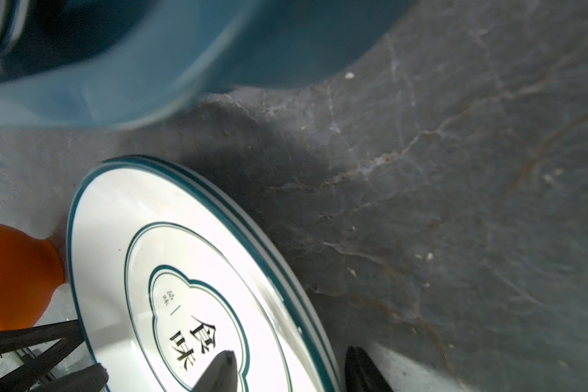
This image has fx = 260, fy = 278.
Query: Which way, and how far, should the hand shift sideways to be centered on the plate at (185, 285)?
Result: left: 5 centimetres
